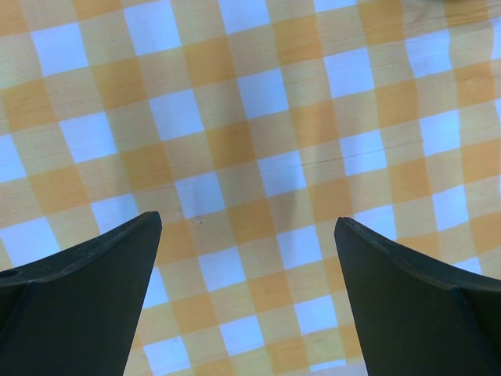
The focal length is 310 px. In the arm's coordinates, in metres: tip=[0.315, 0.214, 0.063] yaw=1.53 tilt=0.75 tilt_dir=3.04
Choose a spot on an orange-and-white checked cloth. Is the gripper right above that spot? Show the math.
Orange-and-white checked cloth: at (258, 117)
Where the gripper would land: (243, 207)
Offset right in the image ≈ 0.009 m
Offset up in the image ≈ 0.055 m
Image right, in the arm's axes = (cos(yaw), sin(yaw)) = (cos(1.53), sin(1.53)) = (0.041, 0.999)
Image up, in the arm's axes = (-sin(yaw), cos(yaw)) = (-0.999, 0.041)
Move = offset right × image right + offset up × image up = 0.009 × (0.041, 0.999) + 0.055 × (-0.999, 0.041) = (-0.055, 0.011) m
Goal = tip + move = (0.315, 0.214) + (-0.055, 0.011) = (0.260, 0.225) m
Length of the move = √((-0.055)² + 0.011²) = 0.056 m
Lined up (within 0.02 m)? 0.056 ≥ 0.02, so no
